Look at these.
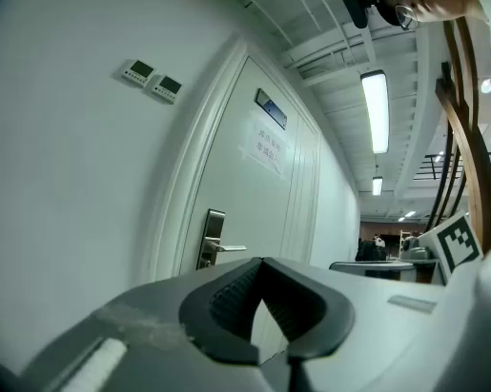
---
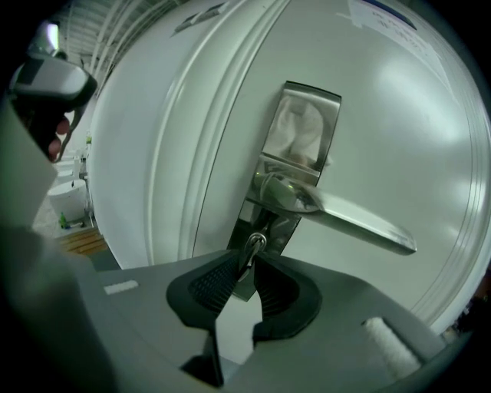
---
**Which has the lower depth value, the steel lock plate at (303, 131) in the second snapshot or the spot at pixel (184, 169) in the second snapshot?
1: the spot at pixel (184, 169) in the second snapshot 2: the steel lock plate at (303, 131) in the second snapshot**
2: the steel lock plate at (303, 131) in the second snapshot

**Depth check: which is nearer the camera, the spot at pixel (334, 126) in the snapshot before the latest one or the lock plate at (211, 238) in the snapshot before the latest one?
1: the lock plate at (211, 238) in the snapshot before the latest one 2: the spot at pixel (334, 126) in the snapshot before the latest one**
1: the lock plate at (211, 238) in the snapshot before the latest one

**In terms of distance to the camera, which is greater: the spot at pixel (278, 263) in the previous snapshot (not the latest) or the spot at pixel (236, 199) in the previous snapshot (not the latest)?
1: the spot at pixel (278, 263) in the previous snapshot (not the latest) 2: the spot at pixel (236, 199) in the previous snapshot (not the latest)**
2: the spot at pixel (236, 199) in the previous snapshot (not the latest)

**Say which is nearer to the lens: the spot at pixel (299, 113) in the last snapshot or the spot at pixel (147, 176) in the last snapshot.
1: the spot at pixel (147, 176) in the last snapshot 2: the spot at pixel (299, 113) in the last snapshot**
2: the spot at pixel (299, 113) in the last snapshot

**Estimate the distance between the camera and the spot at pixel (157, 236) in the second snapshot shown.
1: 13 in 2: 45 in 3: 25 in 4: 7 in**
4: 7 in

